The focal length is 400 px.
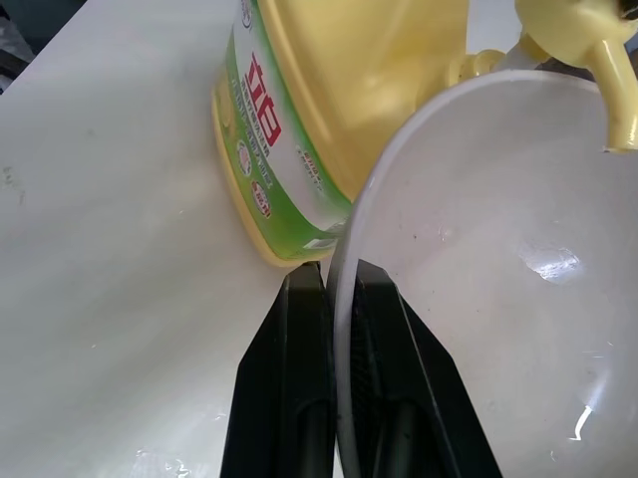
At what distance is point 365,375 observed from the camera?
6.5 cm

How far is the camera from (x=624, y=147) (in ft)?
0.29

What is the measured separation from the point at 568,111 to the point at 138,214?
24.1 cm

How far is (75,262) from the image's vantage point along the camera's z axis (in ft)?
0.78

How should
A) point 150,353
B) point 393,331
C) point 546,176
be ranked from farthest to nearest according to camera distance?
point 150,353 > point 546,176 > point 393,331

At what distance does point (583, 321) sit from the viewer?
14.1cm

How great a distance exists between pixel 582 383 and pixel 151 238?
0.789 ft

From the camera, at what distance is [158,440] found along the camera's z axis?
0.740 ft

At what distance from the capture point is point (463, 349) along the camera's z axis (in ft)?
0.43

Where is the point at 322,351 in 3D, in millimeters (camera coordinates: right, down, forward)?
(1, 18, 63)

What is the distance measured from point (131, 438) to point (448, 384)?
222 millimetres

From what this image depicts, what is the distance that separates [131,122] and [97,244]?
90mm

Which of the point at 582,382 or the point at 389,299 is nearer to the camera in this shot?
the point at 389,299

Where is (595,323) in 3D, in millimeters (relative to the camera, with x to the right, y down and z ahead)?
(102, 31, 141)

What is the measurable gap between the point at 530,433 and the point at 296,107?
0.511 ft

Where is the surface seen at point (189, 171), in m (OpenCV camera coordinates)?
(-0.088, -0.047, 0.277)

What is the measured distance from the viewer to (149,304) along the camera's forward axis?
24.6cm

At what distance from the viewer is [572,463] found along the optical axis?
0.13 m

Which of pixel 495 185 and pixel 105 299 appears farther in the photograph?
pixel 105 299

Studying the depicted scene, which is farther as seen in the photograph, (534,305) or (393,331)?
(534,305)

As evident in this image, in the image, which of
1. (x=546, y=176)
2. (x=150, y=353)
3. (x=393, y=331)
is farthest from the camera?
(x=150, y=353)

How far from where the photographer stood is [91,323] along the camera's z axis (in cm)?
23.2

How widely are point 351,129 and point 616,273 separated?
0.11 m
